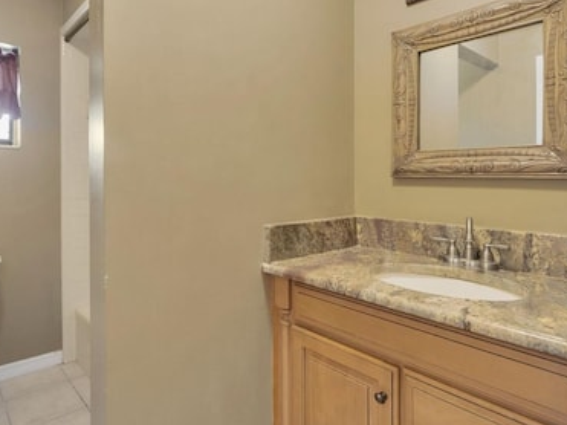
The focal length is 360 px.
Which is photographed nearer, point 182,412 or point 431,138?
point 182,412

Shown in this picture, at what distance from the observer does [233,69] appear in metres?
1.18

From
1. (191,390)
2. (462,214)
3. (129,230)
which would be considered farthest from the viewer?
(462,214)

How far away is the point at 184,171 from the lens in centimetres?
109

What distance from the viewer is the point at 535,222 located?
1.31 m

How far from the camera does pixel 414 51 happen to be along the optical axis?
1472 mm

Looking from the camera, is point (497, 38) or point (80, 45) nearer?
point (497, 38)

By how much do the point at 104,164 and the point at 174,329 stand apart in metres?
0.54

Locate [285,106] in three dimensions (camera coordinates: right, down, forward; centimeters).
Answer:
(-1, -41, 136)

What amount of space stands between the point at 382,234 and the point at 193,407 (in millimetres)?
989

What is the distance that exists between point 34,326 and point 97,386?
164 cm

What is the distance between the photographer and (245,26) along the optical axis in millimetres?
1204

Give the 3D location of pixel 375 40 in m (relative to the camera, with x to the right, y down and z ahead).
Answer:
(0.38, -0.76, 1.58)

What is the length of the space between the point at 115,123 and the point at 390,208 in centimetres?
116

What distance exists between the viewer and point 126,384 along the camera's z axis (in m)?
1.02

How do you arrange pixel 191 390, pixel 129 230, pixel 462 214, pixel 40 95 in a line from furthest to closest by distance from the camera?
pixel 40 95
pixel 462 214
pixel 191 390
pixel 129 230

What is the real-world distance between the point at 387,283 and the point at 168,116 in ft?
2.72

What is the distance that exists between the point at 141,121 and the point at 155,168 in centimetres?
14

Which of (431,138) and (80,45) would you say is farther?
(80,45)

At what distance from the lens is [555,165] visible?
4.05 ft

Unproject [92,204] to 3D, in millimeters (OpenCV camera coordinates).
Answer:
(-561, -27, 991)

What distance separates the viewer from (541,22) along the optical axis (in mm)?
1212

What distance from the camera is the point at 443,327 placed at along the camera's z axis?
964mm
